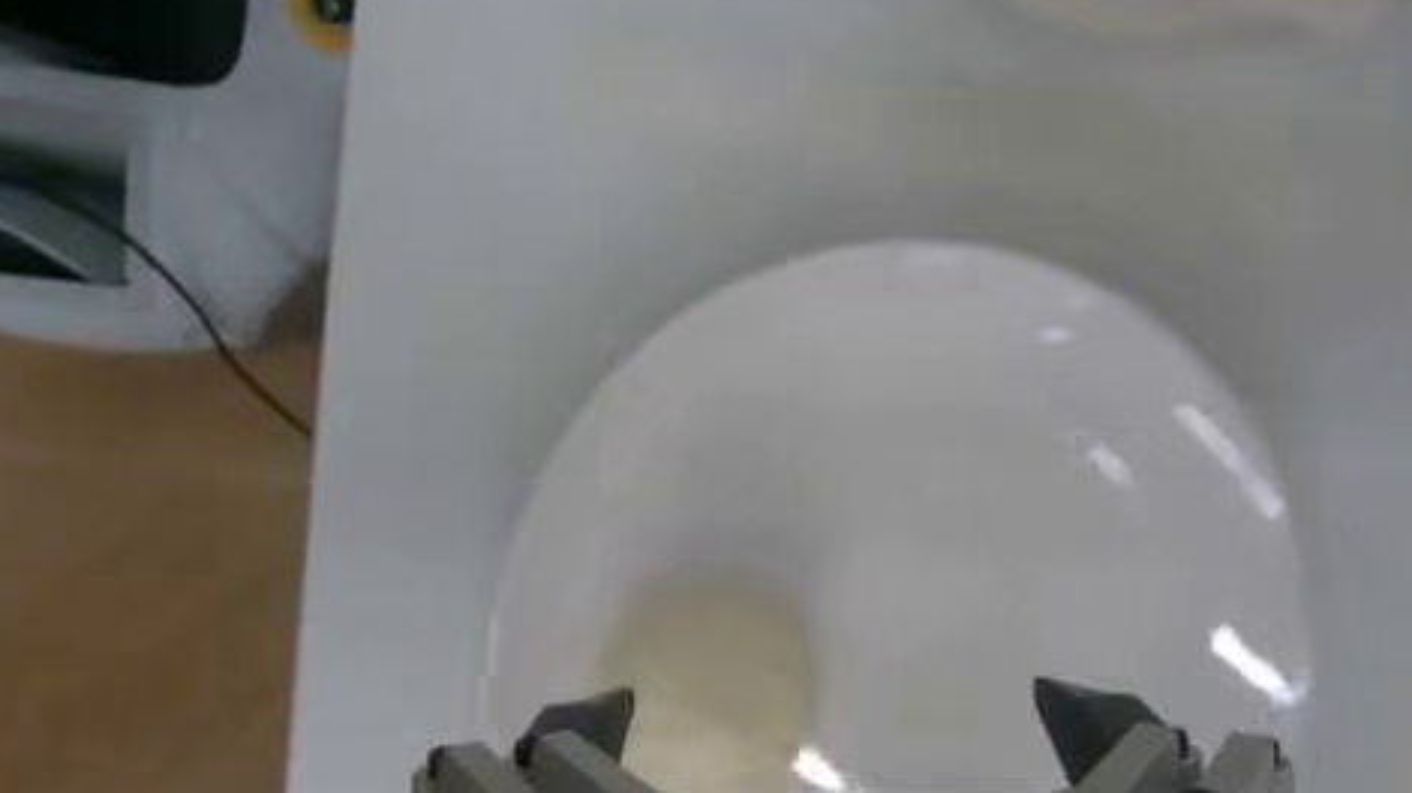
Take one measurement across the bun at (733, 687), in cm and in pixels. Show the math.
Real size ≈ 6.6 cm
Opposite edges: (635, 687), (809, 687)
Size in pixels = 809 - 635 = 174 px
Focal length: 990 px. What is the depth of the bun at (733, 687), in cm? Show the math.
Distance = focal length * real size / size in pixels = 990 * 6.6 / 174 = 37.6 cm
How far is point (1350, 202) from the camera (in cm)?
40.5
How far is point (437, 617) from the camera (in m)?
0.366
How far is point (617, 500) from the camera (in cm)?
36.0
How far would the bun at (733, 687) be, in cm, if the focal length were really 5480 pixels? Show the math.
Distance = focal length * real size / size in pixels = 5480 * 6.6 / 174 = 207.9 cm
